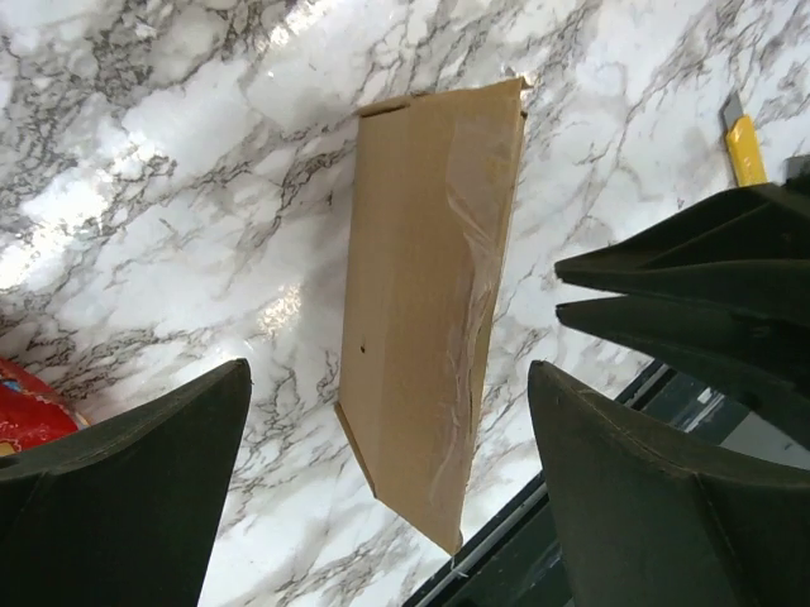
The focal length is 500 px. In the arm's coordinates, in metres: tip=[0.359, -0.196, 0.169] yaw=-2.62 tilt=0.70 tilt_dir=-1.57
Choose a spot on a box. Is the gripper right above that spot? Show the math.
Box: at (437, 154)
Where the gripper would land: (295, 274)
Error right in the image ~ 0.040 m
Error up in the image ~ 0.064 m
Image right, in the arm's axes = (cos(yaw), sin(yaw)) = (cos(-2.62), sin(-2.62)) = (-0.867, -0.498)
Image up, in the arm's axes = (-sin(yaw), cos(yaw)) = (0.498, -0.867)
Move = error right * image right + error up * image up = 0.040 * (-0.867, -0.498) + 0.064 * (0.498, -0.867) = (-0.003, -0.075) m
Target = tip + move = (0.359, -0.196) + (-0.003, -0.075) = (0.356, -0.271) m
Length of the move = sqrt((-0.003)**2 + (-0.075)**2) = 0.075 m
Lined up (within 0.02 m)? 0.075 >= 0.02, so no
